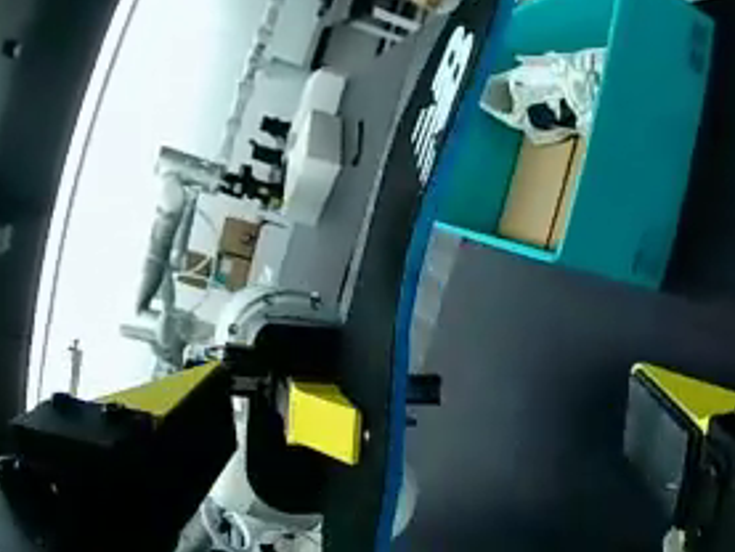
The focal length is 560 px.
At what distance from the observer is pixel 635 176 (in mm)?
463

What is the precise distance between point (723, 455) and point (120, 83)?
5004 mm

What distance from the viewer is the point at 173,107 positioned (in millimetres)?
4389

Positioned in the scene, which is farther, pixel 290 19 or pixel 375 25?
pixel 290 19

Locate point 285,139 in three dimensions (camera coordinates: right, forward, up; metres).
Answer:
(-0.622, 4.030, 0.996)

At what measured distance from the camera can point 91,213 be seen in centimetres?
445.2

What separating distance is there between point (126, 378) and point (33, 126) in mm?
2368

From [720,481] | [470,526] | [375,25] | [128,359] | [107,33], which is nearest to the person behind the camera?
[720,481]

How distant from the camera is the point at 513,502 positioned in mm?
651

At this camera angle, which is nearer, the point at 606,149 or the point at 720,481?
the point at 720,481

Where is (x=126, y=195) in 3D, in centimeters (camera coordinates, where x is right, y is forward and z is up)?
(-209.5, 447.5, 61.7)

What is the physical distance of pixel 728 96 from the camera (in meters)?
0.44

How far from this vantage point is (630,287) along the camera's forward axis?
0.55m

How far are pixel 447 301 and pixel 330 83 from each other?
5.922 feet

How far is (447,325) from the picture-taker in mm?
939

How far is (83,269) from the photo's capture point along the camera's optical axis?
4.53 metres

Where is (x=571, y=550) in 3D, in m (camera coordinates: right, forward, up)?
(0.208, 0.530, -0.310)

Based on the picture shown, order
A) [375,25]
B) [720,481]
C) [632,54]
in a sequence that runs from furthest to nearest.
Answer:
[375,25], [632,54], [720,481]

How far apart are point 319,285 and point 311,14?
3311 mm

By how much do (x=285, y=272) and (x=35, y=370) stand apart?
347.5 cm

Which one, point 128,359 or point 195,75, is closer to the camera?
point 195,75

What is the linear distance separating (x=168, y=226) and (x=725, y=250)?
1.55 metres

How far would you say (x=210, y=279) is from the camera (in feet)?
15.06
